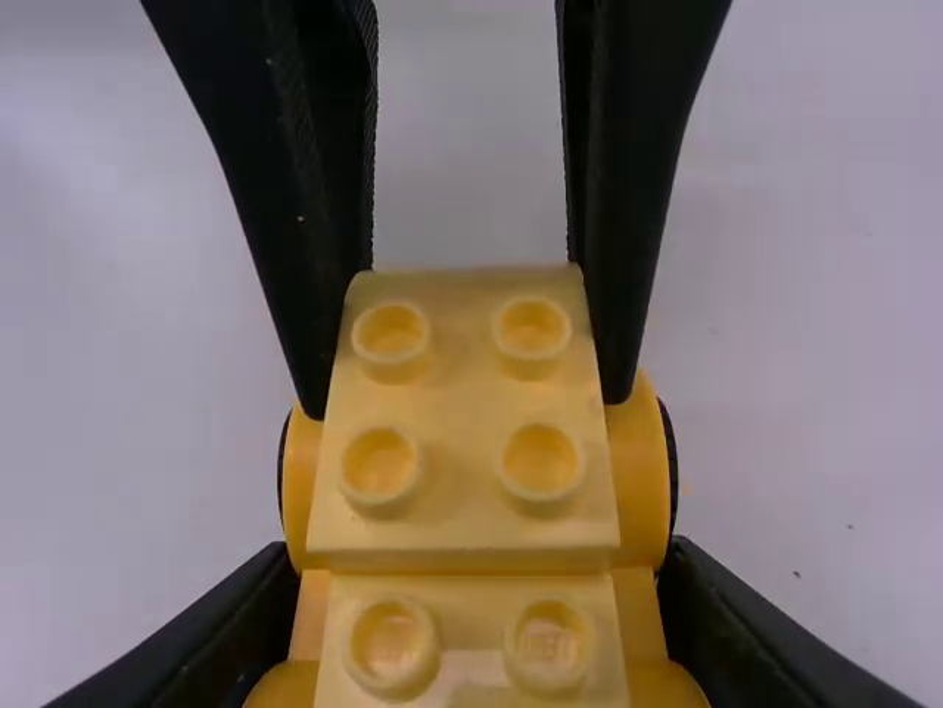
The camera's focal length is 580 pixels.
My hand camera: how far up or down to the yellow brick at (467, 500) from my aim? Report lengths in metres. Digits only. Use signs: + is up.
0.032

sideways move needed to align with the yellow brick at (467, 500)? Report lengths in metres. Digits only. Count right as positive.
-0.001

